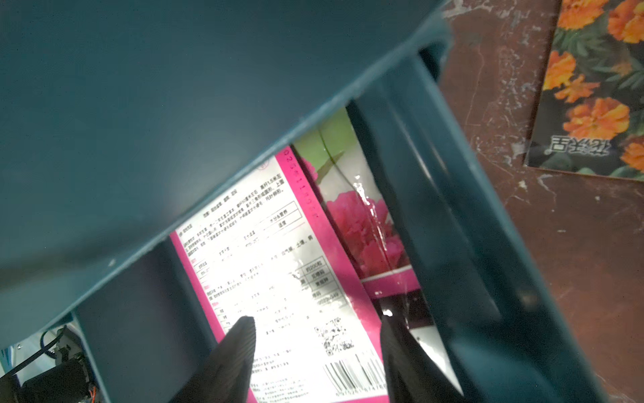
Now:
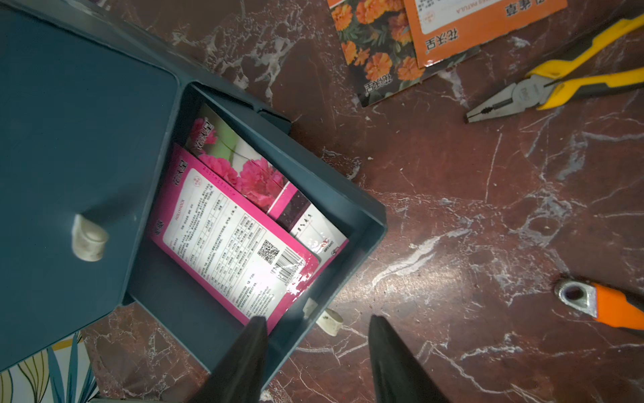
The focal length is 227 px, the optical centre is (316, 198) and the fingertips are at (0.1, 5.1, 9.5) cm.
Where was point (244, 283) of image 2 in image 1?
[267, 350]
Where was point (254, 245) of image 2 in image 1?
[314, 313]
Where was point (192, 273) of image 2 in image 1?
[195, 284]
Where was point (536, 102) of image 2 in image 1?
out of view
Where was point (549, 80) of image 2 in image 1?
out of view
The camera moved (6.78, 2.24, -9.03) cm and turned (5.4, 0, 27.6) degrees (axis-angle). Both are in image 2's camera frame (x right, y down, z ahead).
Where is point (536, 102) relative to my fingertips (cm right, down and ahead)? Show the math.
Match in image 1: out of view, so can't triangulate
Depth ≈ 18.4 cm
Right of the camera ≈ 18.0 cm
Down from the camera ≈ -7.3 cm
Offset = (right, down, depth) - fingertips = (18.0, -7.3, 18.4) - (0.1, 5.1, 9.5) = (17.9, -12.4, 8.9) cm
Between the fingers? no
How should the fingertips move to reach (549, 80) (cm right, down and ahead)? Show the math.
Match in image 1: out of view, so can't triangulate
Depth ≈ 18.0 cm
Right of the camera ≈ 18.6 cm
Down from the camera ≈ -8.8 cm
Offset = (right, down, depth) - fingertips = (18.6, -8.8, 18.0) - (0.1, 5.1, 9.5) = (18.5, -13.9, 8.5) cm
Between the fingers? no
